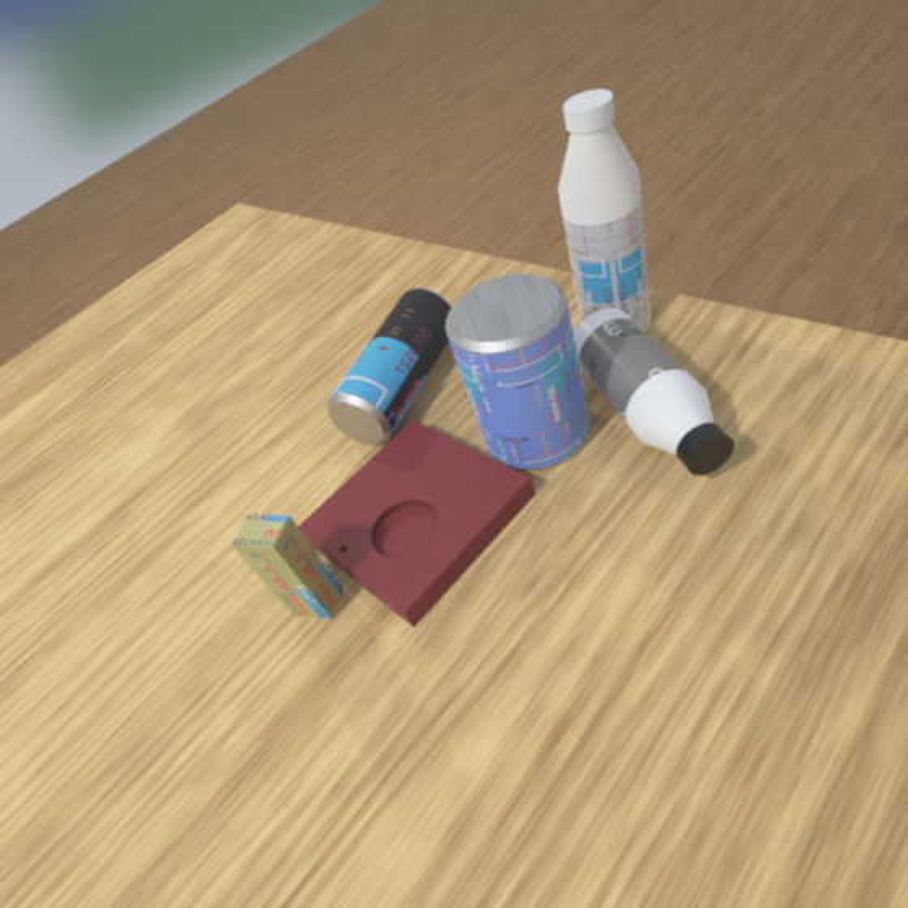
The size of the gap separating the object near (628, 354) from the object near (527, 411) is 0.010 m.
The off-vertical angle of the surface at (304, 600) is 0°.
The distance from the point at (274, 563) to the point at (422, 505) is 0.107 m.
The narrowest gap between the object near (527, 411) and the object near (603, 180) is 0.064 m.
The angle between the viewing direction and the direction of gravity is 46°.
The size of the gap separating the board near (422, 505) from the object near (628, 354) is 0.071 m.
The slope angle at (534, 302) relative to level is 0°.
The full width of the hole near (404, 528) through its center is 0.046 m.
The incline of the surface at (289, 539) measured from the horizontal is 89°.
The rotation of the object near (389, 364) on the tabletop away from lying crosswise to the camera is 66°.
